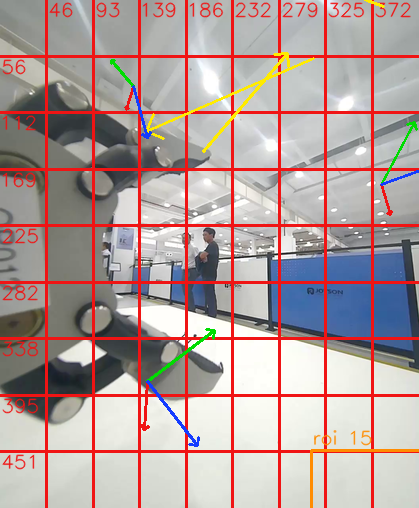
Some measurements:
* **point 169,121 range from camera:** 3.30 meters
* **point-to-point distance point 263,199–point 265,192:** 0.17 meters
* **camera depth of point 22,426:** 0.17 meters
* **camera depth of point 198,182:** 4.84 meters
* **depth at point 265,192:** 4.89 meters
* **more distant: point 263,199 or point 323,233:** Point 323,233
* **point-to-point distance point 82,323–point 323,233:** 6.93 meters
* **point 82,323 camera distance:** 0.05 meters
